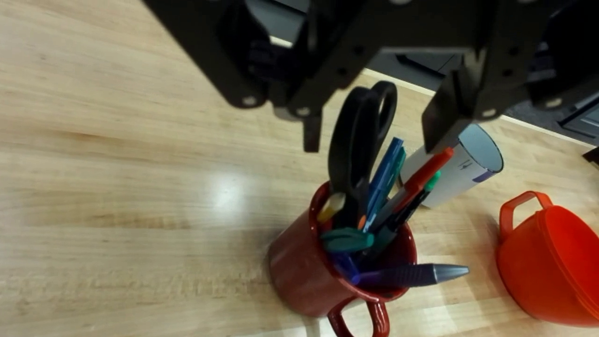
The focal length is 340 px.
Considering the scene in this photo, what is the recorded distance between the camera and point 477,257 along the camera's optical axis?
1.386ft

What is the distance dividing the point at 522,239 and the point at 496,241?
0.051 metres

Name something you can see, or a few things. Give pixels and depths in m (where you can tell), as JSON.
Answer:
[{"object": "pens", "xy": [423, 175]}, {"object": "bright-red bowl", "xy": [533, 274], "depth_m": 0.385}, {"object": "wooden table", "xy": [140, 187]}]

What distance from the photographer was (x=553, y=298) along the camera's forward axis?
368 mm

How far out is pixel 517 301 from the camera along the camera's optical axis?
1.342 ft

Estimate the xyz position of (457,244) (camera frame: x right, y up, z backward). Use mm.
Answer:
(190, -91, -418)

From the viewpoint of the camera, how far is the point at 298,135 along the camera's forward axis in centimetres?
38.3

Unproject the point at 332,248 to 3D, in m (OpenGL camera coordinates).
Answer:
(0.019, -0.048, -0.211)

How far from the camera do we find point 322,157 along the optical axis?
0.385m

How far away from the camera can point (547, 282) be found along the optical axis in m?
0.371

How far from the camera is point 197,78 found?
349 millimetres

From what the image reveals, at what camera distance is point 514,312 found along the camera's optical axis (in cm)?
40.1
